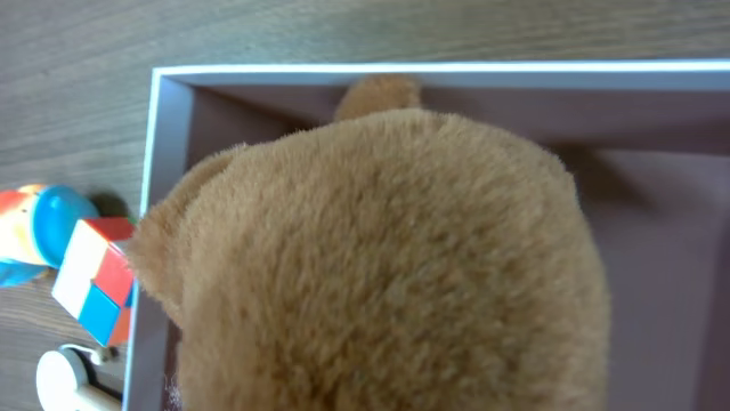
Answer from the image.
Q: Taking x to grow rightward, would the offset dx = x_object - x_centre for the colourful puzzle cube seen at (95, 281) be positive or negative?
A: negative
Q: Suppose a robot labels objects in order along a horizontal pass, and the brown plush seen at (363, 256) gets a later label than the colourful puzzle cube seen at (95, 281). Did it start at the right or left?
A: left
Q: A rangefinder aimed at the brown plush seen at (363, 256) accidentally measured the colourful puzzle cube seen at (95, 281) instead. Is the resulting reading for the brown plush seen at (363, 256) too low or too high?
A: too high
